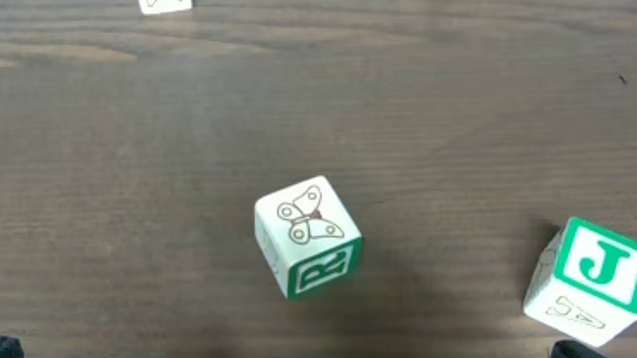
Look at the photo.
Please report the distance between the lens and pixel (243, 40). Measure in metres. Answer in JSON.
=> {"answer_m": 0.30}
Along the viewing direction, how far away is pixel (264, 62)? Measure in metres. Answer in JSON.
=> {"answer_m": 0.29}
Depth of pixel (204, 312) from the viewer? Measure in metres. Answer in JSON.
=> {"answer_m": 0.21}
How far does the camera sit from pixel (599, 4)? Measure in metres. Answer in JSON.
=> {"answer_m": 0.34}
